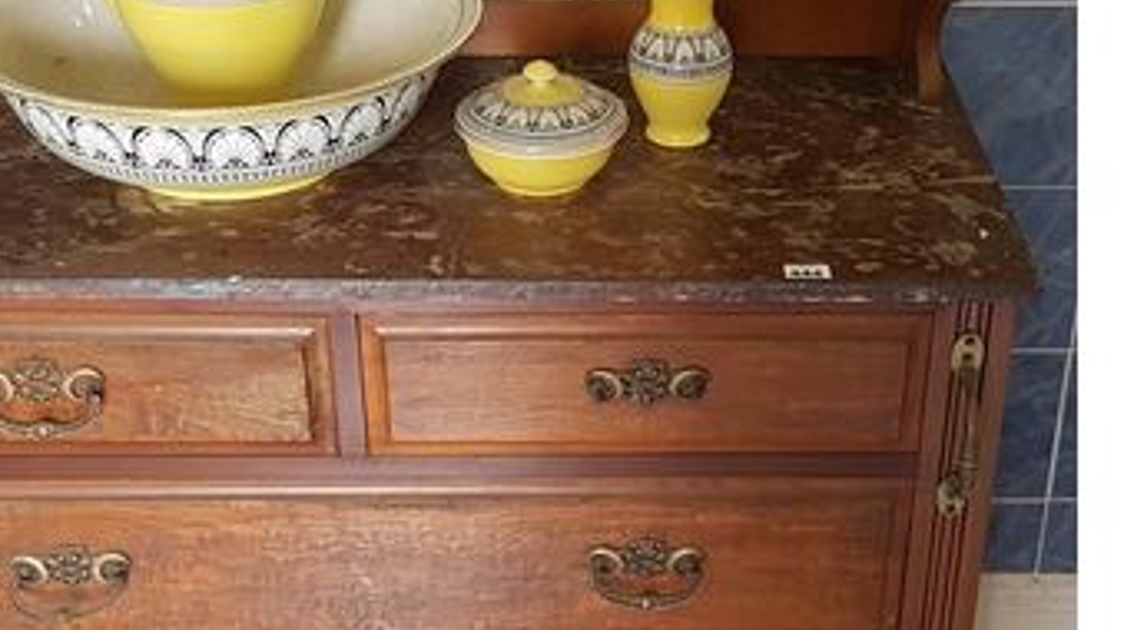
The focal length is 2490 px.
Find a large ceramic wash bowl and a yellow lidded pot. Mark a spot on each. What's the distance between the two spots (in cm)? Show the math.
Large ceramic wash bowl: at (217, 144), depth ≈ 178.5 cm
Yellow lidded pot: at (542, 130), depth ≈ 181.1 cm
Gap across the image ≈ 23.6 cm
Depth gap = 181.1 − 178.5 = 2.6 cm
Straight-line distance = √(gap across the image² + depth gap²) = √(23.6² + 2.6²) = 23.7 cm
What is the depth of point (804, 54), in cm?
203.5
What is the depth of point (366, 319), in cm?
179.3
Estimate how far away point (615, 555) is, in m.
1.87
